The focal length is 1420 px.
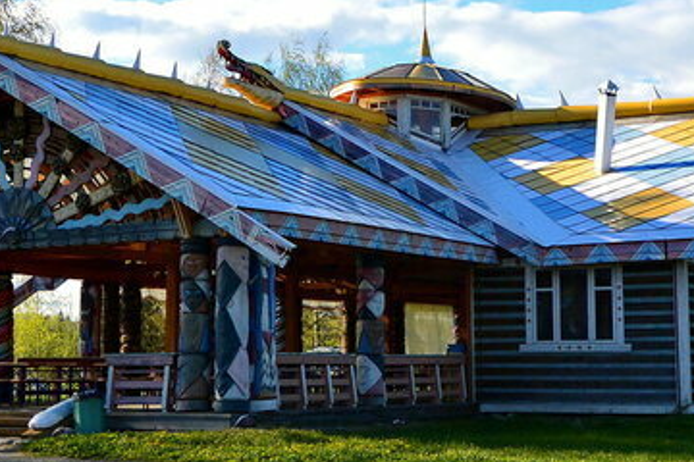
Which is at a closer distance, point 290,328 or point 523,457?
point 523,457

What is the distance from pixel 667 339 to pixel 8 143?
34.8 ft

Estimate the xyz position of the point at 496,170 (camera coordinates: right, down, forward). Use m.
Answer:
(2.92, -1.19, 27.60)

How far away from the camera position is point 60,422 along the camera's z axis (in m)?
19.0

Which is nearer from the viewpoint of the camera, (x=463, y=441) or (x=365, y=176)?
(x=463, y=441)

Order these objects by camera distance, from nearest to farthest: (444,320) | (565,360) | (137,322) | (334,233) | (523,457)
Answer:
(523,457) < (334,233) < (565,360) < (137,322) < (444,320)

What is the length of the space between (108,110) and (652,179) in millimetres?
10107

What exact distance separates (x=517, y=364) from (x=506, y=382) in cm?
36

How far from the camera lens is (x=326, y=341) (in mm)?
50972

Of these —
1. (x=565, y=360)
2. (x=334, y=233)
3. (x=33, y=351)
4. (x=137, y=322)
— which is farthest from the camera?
(x=33, y=351)

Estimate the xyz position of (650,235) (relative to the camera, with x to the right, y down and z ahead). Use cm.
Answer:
(473, 7, 2204)

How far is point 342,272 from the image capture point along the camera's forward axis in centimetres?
2807

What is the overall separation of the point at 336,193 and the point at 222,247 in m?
3.64

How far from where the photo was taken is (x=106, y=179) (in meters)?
20.1

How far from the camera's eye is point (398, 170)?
24.5 meters

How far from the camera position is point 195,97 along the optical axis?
24.2 meters

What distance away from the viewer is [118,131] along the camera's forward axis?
60.7 feet

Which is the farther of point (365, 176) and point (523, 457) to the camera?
point (365, 176)

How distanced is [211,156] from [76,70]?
10.3ft

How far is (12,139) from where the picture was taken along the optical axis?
821 inches

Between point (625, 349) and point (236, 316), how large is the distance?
738 centimetres

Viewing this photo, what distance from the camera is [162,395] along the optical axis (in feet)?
62.6

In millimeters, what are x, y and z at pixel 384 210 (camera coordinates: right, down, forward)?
(580, -314, 21829)
